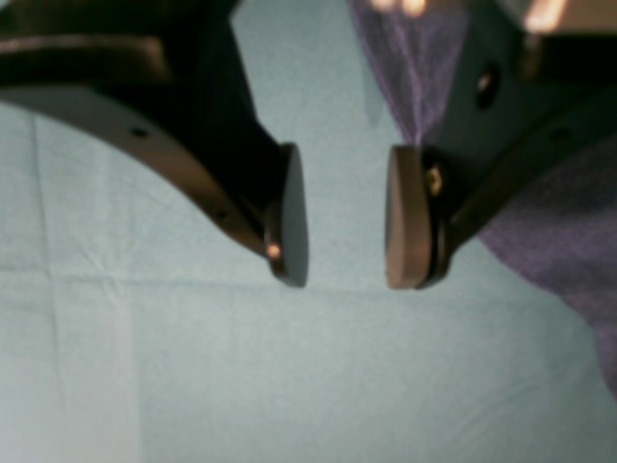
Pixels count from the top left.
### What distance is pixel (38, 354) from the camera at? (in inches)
12.0

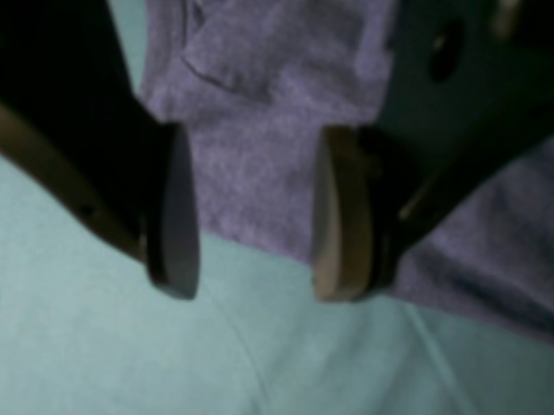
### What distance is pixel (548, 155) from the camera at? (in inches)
8.7

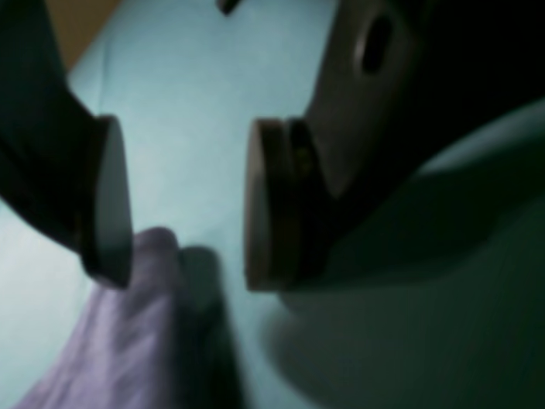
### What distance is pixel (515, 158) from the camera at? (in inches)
4.1

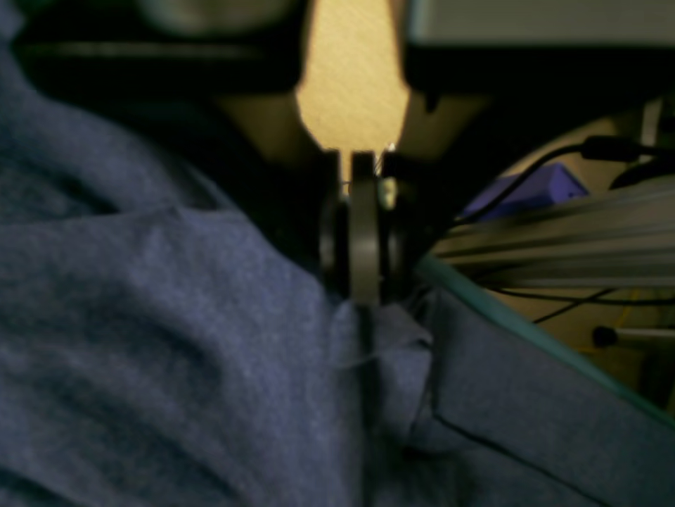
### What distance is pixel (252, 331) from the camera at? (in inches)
6.1

